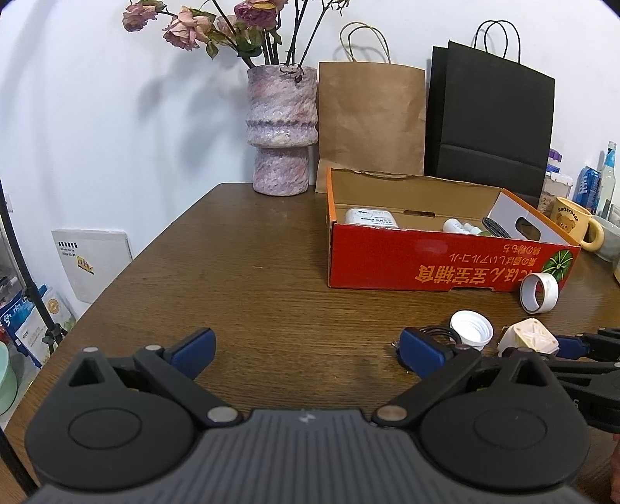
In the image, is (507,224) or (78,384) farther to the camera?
(507,224)

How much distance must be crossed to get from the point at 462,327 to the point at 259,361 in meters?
0.169

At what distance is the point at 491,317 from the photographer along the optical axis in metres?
0.250

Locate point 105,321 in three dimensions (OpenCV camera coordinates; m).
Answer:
(-0.200, 0.062, 0.229)

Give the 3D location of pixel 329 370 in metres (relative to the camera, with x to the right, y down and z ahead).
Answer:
(0.016, 0.083, 0.204)

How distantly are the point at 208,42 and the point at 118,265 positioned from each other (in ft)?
2.440

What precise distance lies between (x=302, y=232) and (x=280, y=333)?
194 mm

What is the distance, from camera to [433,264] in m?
0.267

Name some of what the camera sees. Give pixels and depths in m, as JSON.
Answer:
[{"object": "cap", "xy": [471, 328], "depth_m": 0.213}, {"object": "brown paper bag", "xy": [370, 120], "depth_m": 0.487}, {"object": "black paper bag", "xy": [490, 120], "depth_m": 0.410}]

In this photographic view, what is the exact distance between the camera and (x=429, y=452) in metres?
0.044

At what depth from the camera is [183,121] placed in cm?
57.5

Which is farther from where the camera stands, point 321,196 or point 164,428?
point 321,196

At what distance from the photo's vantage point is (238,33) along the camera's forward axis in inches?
14.80

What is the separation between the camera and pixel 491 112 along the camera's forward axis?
0.402 m

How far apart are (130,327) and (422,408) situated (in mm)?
257

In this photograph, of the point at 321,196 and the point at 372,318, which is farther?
the point at 321,196

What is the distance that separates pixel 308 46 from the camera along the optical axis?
1.503 ft

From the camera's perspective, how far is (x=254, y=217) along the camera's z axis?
0.442 metres
